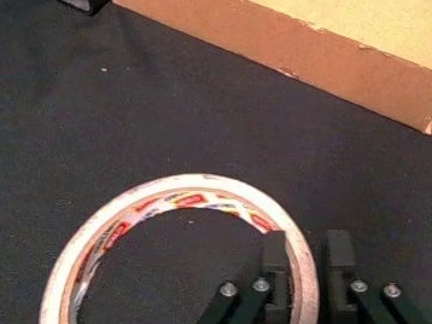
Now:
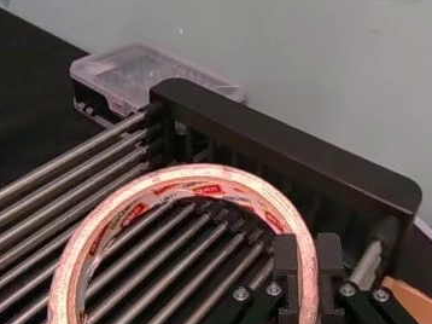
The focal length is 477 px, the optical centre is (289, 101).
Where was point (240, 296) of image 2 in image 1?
on the gripper
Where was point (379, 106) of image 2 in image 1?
out of view
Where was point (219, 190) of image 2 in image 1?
moved
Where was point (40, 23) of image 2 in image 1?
out of view
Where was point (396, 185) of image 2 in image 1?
out of view
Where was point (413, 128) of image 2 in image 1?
out of view
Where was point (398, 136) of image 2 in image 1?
out of view
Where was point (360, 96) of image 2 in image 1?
out of view
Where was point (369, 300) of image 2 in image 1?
on the gripper
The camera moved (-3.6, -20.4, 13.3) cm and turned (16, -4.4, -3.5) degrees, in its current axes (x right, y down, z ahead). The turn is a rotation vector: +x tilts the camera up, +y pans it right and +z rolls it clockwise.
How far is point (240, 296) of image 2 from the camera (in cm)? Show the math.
Match in image 1: it moves with the camera, so can't triangulate
Estimated depth ~ 14.7 cm
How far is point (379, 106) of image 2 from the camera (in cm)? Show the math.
Match in image 1: out of view, so can't triangulate
Estimated depth ~ 38.9 cm
